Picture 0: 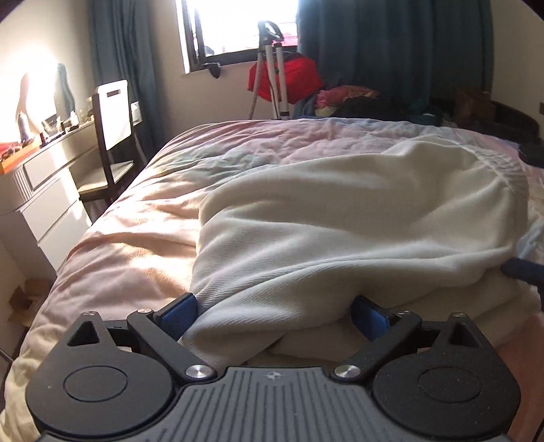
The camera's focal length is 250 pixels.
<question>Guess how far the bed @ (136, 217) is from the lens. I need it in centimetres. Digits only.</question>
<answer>34.7</answer>
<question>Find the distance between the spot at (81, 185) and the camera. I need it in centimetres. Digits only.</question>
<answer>118.3</answer>
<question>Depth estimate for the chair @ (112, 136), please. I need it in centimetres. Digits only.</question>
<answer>107.2</answer>
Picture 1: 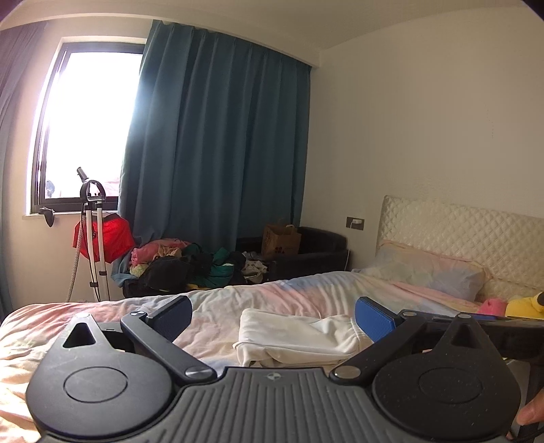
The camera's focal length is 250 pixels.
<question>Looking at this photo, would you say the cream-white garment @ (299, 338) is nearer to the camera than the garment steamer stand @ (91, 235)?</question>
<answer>yes</answer>
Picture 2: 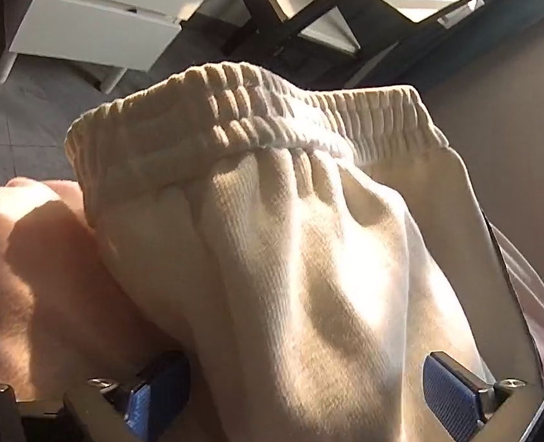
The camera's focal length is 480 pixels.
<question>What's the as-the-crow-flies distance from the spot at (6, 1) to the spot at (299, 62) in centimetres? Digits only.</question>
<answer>111.1</answer>
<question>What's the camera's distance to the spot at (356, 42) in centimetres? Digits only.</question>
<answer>127.6</answer>
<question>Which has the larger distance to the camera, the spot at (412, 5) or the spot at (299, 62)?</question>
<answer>spot at (299, 62)</answer>
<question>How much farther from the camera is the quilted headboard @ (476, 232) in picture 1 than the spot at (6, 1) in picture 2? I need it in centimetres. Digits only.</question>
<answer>20.4</answer>
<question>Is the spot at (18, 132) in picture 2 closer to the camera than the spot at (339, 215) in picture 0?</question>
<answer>no</answer>
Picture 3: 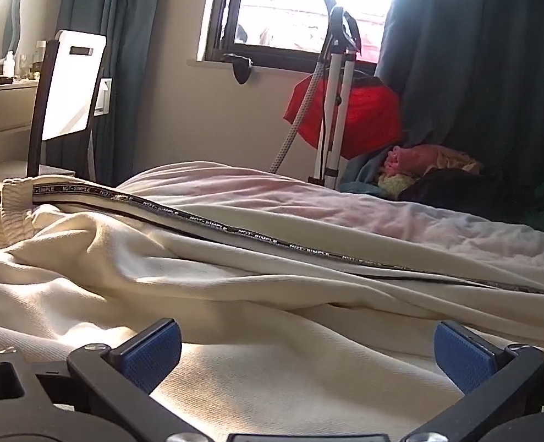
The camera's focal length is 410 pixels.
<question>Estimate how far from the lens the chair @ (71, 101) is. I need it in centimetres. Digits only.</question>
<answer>124.1</answer>
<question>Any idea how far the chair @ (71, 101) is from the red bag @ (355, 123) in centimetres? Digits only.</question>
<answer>98.7</answer>
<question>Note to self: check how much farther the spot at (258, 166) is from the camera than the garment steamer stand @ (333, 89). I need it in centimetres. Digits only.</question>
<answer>64.9</answer>
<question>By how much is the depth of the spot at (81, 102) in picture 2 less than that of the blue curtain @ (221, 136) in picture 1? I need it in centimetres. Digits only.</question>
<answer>83.4</answer>
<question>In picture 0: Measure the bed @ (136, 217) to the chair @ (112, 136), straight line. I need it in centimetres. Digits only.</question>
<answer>110.1</answer>
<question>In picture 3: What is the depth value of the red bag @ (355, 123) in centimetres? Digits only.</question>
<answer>137.6</answer>
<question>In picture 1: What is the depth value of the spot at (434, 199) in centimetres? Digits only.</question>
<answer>131.2</answer>
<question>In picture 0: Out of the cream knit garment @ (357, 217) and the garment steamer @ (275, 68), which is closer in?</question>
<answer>cream knit garment</answer>
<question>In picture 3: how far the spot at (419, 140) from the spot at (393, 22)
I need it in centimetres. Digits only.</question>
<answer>50.8</answer>
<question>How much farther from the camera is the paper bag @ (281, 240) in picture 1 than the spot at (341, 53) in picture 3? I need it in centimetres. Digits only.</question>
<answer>86.6</answer>
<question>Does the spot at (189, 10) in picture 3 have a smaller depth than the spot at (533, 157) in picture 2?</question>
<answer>no</answer>
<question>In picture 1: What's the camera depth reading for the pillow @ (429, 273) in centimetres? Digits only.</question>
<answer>110.2</answer>
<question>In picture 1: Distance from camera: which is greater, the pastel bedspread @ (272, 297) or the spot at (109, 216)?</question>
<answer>spot at (109, 216)</answer>
